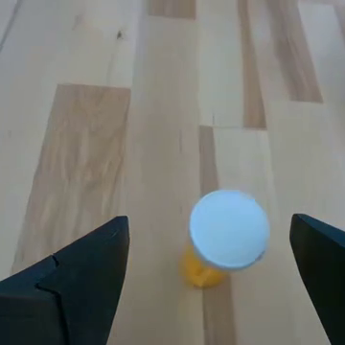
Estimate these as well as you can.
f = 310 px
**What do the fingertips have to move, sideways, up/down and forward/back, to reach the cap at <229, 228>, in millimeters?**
5 mm to the right, 6 mm up and 9 mm back to get there.

